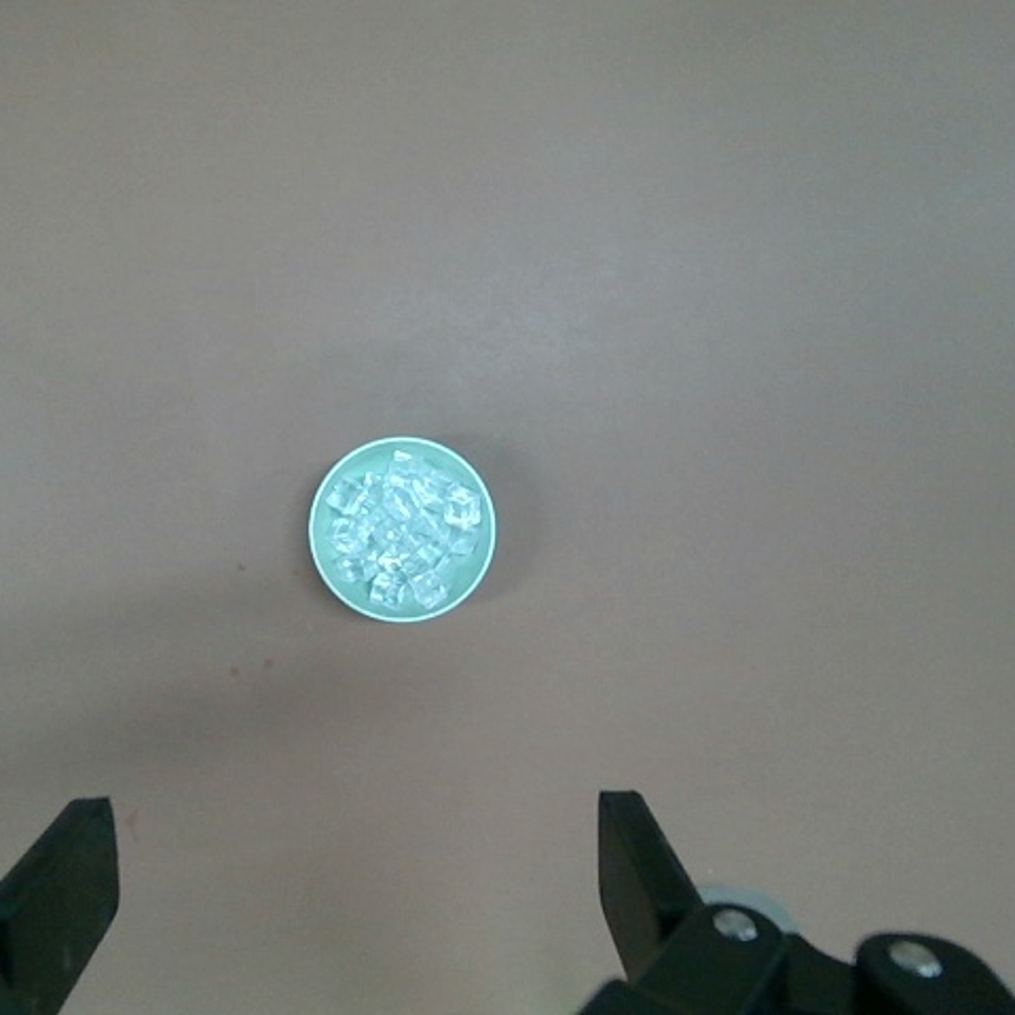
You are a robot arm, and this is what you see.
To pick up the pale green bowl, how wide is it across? about 133 millimeters
